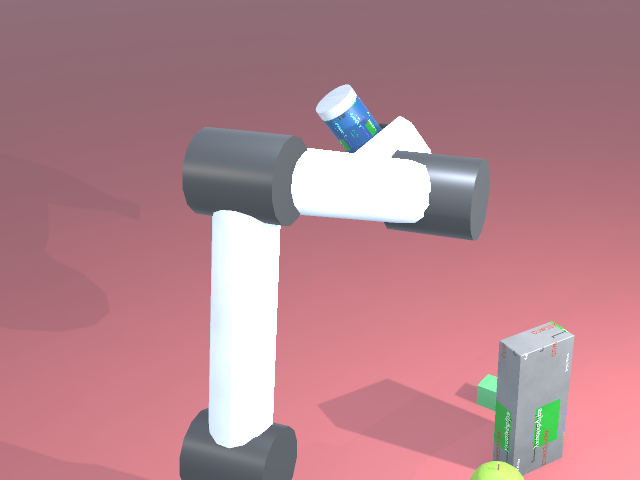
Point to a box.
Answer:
(532, 397)

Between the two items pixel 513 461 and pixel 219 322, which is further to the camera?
pixel 513 461

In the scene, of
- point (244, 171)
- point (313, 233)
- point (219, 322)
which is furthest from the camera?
point (313, 233)

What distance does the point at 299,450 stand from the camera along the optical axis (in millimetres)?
1188

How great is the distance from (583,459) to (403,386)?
11.26 inches

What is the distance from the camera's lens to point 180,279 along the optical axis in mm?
1641

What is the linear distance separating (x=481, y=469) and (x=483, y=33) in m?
2.476

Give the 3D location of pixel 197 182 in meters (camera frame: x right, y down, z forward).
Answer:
(-0.130, -0.061, 0.907)

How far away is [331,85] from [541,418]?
181.0 cm

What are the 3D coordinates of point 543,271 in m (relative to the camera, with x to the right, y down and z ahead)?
(0.418, 0.059, 1.602)

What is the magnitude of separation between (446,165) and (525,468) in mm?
423

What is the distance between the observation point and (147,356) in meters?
1.413

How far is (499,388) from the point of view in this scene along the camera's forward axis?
1.086 m

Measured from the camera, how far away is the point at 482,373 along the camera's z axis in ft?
4.353

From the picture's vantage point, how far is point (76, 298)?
159.5 cm

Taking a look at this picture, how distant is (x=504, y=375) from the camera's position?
1.069m

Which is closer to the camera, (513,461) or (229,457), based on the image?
(229,457)

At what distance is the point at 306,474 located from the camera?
1144 millimetres
